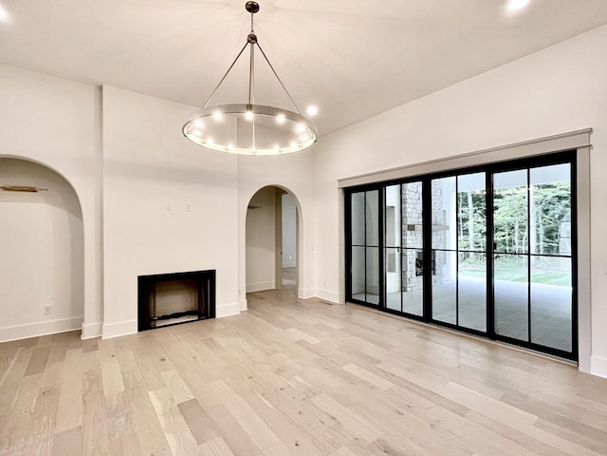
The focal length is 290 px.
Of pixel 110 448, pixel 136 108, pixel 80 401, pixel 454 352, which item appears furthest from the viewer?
pixel 136 108

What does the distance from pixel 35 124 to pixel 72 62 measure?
0.97 m

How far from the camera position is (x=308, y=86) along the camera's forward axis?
13.5 feet

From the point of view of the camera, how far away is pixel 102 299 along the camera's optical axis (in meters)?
4.04

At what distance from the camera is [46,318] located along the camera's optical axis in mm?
4141

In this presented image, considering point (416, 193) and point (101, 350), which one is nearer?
point (101, 350)

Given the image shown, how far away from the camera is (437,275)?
14.3ft

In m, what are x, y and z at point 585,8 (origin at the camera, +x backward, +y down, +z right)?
(-2.62, -1.96, 2.52)

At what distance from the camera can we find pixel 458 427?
2150 millimetres

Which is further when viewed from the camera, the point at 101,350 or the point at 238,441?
the point at 101,350

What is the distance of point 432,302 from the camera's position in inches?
174

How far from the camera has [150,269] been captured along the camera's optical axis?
4.34m

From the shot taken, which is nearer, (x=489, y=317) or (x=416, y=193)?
(x=489, y=317)

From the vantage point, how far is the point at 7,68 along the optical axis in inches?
142

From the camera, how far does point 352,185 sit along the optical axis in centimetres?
558

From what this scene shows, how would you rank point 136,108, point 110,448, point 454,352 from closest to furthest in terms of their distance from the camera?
point 110,448 < point 454,352 < point 136,108

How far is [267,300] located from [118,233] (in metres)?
3.08

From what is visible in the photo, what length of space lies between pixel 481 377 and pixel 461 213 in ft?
6.95

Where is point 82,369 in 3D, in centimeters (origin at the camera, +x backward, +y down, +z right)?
(-310, 149, -234)

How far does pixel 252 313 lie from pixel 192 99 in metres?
3.62

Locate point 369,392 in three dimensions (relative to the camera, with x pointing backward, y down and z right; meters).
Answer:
(-2.61, 1.46, 0.59)

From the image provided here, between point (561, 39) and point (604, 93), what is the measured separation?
722mm

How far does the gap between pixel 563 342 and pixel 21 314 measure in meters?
6.74
